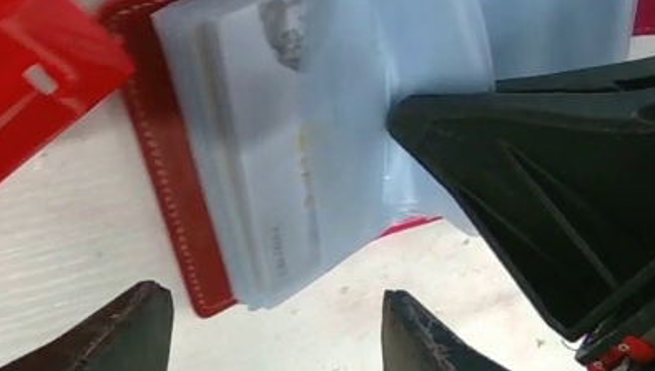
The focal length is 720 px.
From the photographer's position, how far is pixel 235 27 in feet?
0.571

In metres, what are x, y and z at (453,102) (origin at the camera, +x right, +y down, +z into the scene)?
(0.034, -0.022, 0.199)

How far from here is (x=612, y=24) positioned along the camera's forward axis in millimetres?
234

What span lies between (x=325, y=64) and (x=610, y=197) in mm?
79

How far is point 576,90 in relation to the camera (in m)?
0.186

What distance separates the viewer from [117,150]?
0.619ft

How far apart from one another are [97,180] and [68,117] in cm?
5.1

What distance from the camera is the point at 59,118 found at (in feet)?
0.460

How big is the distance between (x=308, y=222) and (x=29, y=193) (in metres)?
0.078

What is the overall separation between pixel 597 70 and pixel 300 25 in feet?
0.255

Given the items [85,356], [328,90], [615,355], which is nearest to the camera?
[85,356]

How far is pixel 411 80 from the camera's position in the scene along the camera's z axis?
0.207 metres

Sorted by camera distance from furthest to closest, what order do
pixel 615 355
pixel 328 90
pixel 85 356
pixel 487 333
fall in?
1. pixel 487 333
2. pixel 328 90
3. pixel 615 355
4. pixel 85 356

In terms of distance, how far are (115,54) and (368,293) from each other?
0.149 meters

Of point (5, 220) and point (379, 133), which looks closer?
point (5, 220)

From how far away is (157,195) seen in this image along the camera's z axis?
0.660ft

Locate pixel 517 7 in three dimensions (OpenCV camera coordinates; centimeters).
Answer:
(5.5, -5.2, 21.6)

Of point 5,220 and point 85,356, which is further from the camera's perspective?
point 5,220

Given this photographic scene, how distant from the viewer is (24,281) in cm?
19.5

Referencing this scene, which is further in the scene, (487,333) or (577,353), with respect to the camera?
(487,333)

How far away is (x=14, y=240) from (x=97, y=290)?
30mm

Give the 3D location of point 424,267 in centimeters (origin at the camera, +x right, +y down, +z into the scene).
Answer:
(3.6, 3.0, 26.8)

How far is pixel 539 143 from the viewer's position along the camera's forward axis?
183 mm
